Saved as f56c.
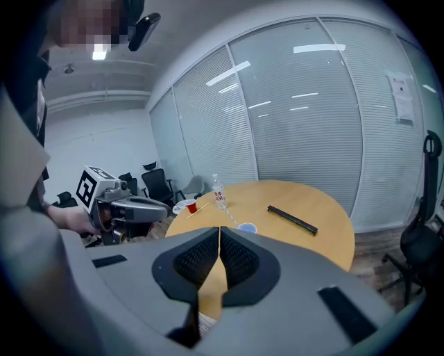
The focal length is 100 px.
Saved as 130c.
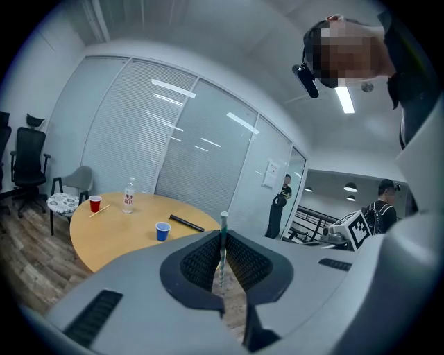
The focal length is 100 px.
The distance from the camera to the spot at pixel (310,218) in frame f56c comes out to 0.38 metres.
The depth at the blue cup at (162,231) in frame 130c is 0.42 metres.
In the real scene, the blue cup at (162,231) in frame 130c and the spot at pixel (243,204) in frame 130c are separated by 1.42 metres, point to point.
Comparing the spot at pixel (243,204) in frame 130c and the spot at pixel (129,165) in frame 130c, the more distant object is the spot at pixel (243,204) in frame 130c.
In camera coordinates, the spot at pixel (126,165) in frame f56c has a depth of 1.82 metres.
